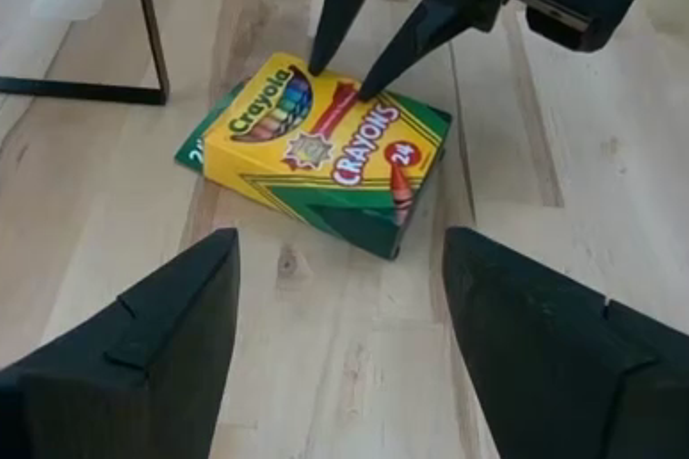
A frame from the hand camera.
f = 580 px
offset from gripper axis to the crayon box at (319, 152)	2 mm to the right, 34 mm down
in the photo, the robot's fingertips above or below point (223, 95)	below
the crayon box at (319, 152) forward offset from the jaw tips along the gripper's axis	144 mm
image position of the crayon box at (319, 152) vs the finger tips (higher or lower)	higher
